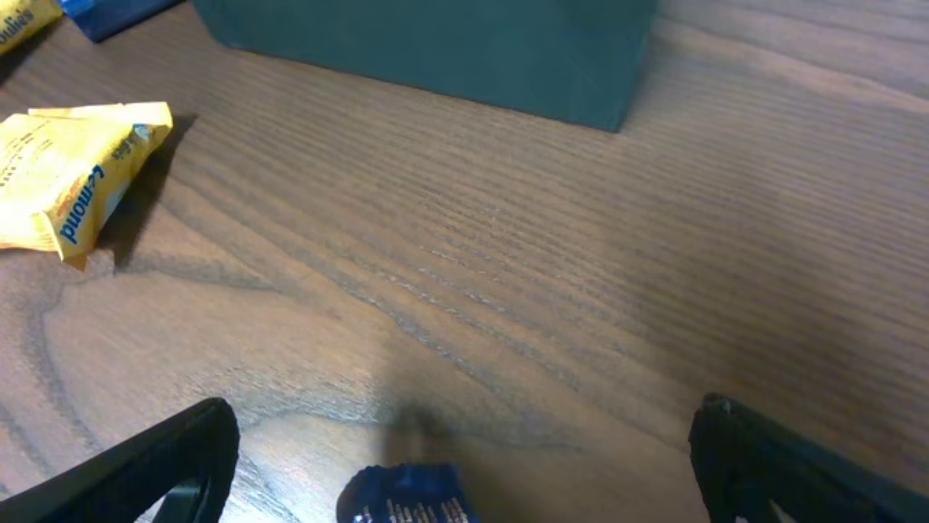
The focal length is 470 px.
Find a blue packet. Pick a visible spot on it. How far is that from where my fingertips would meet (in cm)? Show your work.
Where the fingertips would meet: pixel (459, 432), depth ≈ 9.5 cm
Blue packet: pixel (407, 499), depth ≈ 11.8 cm
Ahead = object depth - fingertip depth = 11.8 - 9.5 = 2.3 cm
Right of the fingertips ≈ -1.3 cm
Down from the fingertips ≈ 2.5 cm
Straight-line distance = √(ahead² + right² + down²) = √(2.3² + (-1.3)² + 2.5²) = 3.6 cm
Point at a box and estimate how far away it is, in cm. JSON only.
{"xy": [434, 53], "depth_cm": 18.4}
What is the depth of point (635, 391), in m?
0.15
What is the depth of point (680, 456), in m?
0.14
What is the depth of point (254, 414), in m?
0.15
